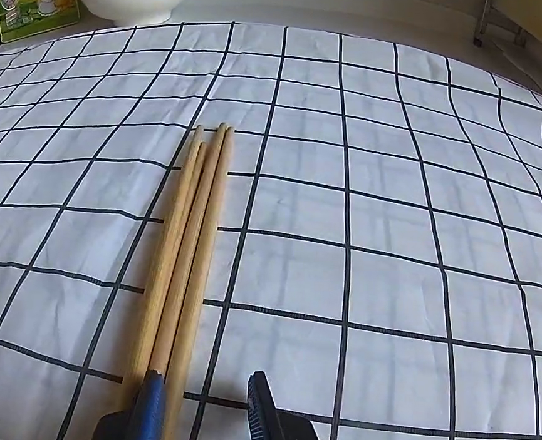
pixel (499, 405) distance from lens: 12 cm.
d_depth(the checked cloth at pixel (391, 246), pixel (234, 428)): 6 cm.
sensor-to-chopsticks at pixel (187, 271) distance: 15 cm.
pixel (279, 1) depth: 45 cm.
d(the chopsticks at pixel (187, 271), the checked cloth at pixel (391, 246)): 9 cm.
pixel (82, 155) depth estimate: 21 cm.
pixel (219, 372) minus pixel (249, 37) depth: -18 cm.
